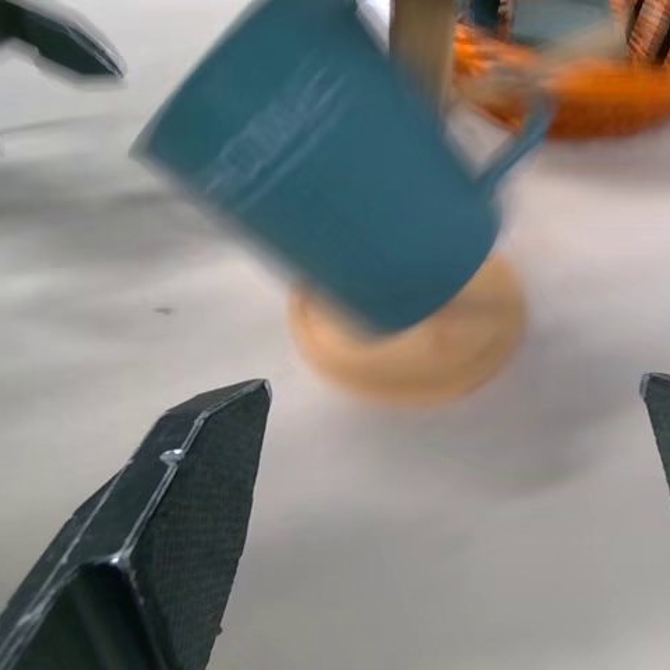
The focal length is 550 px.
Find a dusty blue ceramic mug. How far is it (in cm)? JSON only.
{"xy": [298, 133], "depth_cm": 13.1}
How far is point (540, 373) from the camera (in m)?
0.229
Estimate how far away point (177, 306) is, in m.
0.249
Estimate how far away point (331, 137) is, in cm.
13.4
